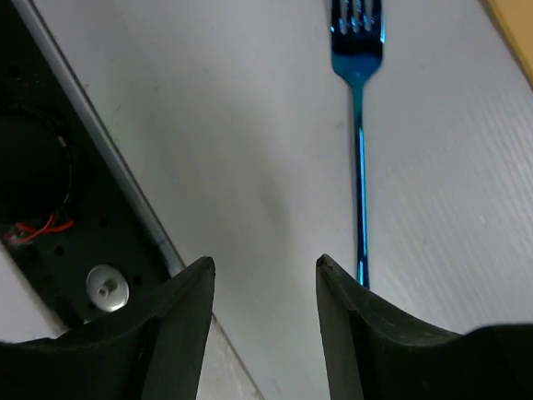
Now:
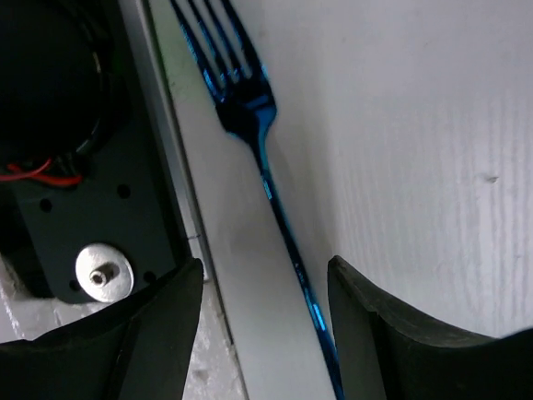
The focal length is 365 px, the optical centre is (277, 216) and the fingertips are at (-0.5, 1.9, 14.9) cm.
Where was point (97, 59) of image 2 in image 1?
[61, 139]
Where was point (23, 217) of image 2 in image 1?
[46, 264]
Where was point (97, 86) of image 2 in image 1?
[65, 157]
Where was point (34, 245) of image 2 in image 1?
[56, 281]
